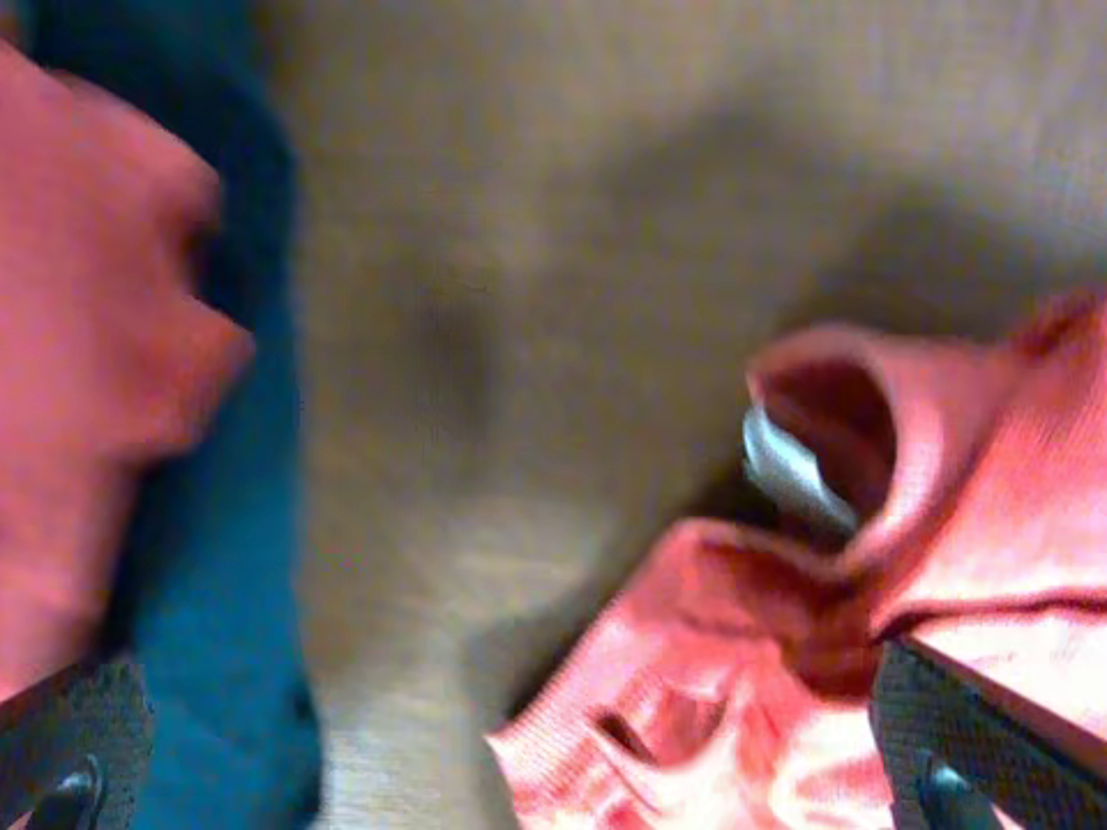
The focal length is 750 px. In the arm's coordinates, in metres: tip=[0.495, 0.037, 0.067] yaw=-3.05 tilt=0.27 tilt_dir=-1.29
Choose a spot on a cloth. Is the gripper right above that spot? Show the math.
Cloth: pixel (10, 360)
Where the gripper would land: (529, 504)
Error right in the image ≈ -0.055 m
Error up in the image ≈ 0.041 m
Image right, in the arm's axes = (cos(yaw), sin(yaw)) = (cos(-3.05), sin(-3.05)) = (-0.996, -0.091)
Image up, in the arm's axes = (-sin(yaw), cos(yaw)) = (0.091, -0.996)
Move = error right × image right + error up × image up = -0.055 × (-0.996, -0.091) + 0.041 × (0.091, -0.996) = (0.059, -0.036) m
Goal = tip + move = (0.495, 0.037) + (0.059, -0.036) = (0.554, 0.001) m
Distance to move = √(0.059² + (-0.036)²) = 0.069 m
Lined up (within 0.02 m)? 0.069 ≥ 0.02, so no
